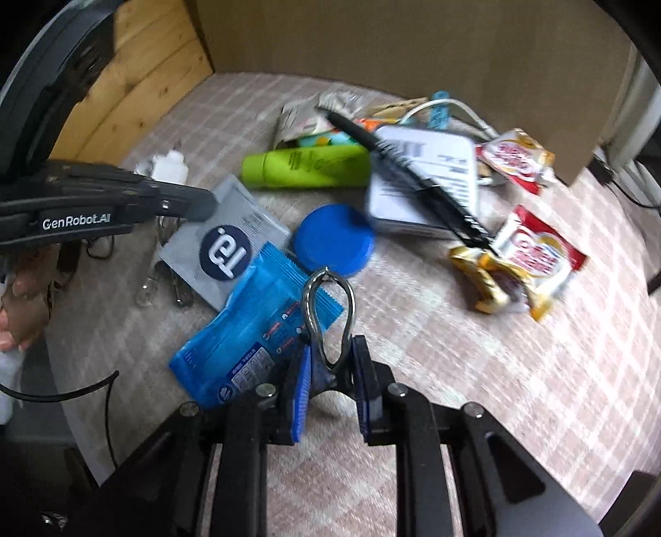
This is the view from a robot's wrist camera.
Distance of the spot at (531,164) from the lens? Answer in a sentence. The spot at (531,164) is at a depth of 15.1 cm.
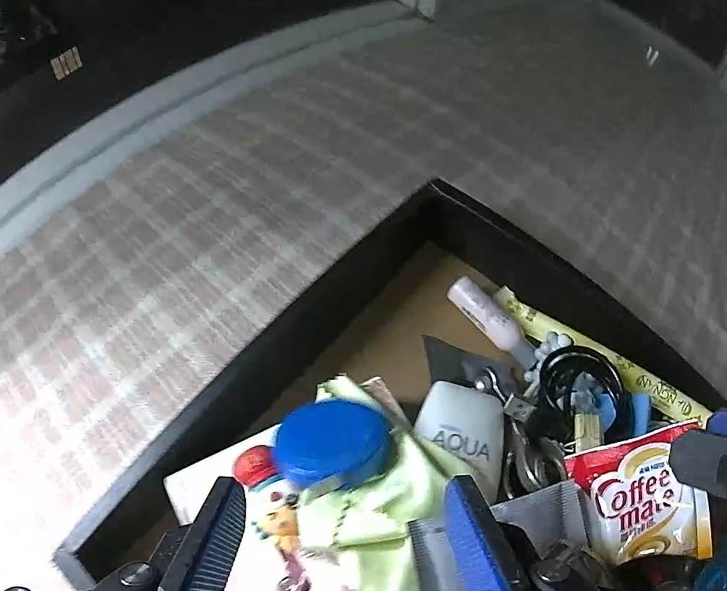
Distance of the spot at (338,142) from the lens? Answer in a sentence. The spot at (338,142) is at a depth of 36.9 cm.
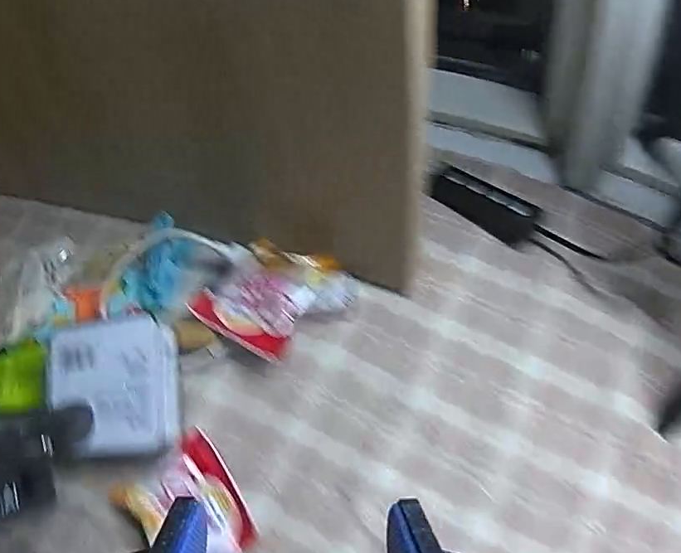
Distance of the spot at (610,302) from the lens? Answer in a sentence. The spot at (610,302) is at a depth of 24.7 cm.
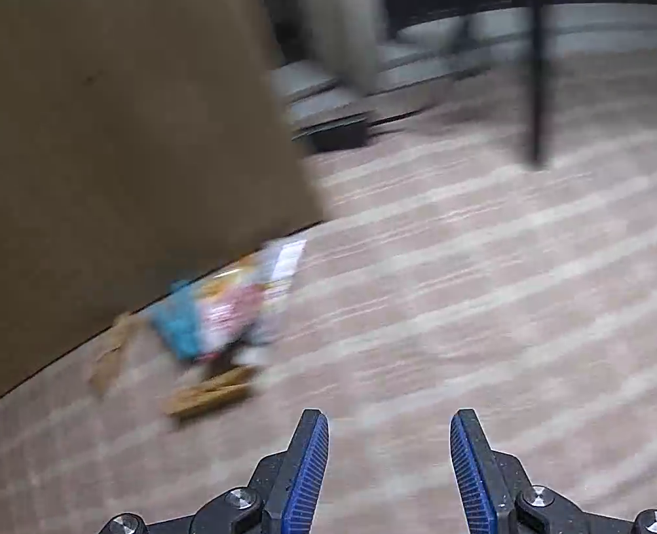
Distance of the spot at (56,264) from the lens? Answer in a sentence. The spot at (56,264) is at a depth of 22.7 cm.
